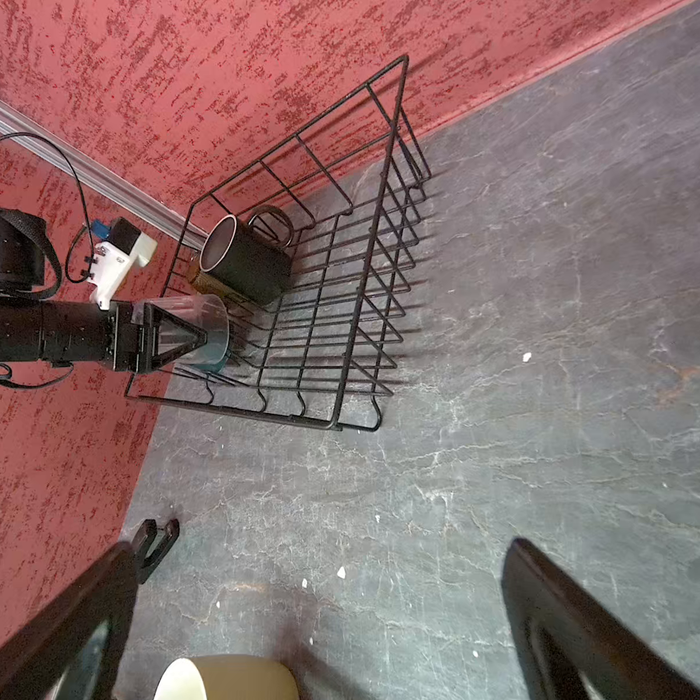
the black mug offset from gripper (L/R): Left by 0.093 m
distance camera to the black mug: 0.507 m
